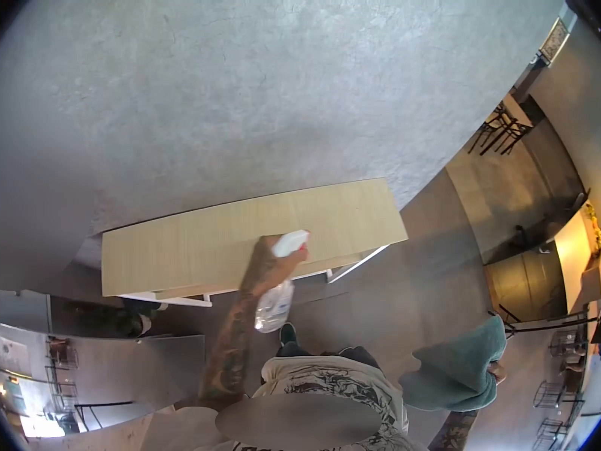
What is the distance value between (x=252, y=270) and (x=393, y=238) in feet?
1.296

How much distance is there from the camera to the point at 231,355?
0.334 m

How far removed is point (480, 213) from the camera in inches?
67.43

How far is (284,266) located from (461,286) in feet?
5.871

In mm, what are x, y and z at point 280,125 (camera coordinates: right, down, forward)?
(-36, -174, 376)

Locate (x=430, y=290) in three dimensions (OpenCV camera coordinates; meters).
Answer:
(1.015, 0.504, 1.542)

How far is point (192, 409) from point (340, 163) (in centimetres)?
60.0

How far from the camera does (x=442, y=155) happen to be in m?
0.570

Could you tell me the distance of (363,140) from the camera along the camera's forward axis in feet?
1.548

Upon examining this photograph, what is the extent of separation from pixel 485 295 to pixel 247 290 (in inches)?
81.90

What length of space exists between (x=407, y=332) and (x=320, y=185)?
165.2cm

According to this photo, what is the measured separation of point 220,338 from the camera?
338 mm

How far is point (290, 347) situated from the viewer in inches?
32.54

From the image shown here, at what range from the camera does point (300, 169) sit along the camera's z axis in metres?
0.521

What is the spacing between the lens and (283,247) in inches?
15.40

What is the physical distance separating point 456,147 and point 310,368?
27.89 inches

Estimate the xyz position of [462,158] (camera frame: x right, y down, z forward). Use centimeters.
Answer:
(184.2, -76.3, 207.1)

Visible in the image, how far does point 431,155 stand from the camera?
1.851 feet
